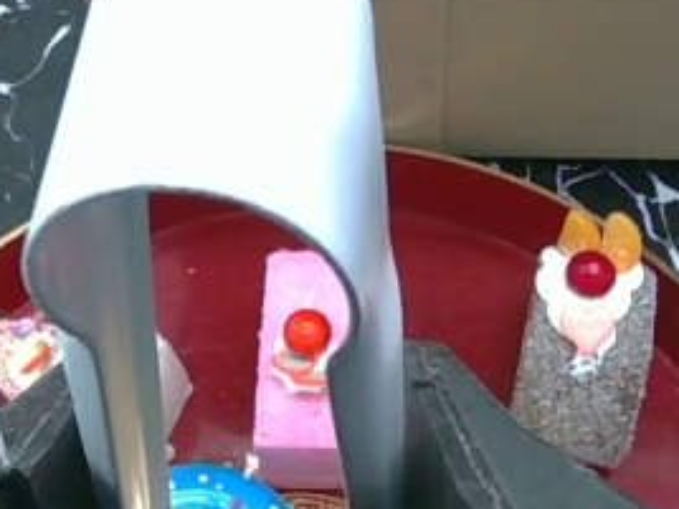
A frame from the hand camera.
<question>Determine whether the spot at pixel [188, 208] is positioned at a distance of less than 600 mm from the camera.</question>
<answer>yes</answer>
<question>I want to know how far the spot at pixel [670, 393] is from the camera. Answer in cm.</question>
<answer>34.5</answer>
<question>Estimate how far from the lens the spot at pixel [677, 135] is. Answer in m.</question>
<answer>0.367</answer>
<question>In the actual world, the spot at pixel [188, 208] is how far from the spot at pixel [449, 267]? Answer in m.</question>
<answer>0.092</answer>
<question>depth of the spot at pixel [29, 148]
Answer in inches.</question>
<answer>16.3</answer>
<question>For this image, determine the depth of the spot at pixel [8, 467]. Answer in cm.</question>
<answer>9.6</answer>
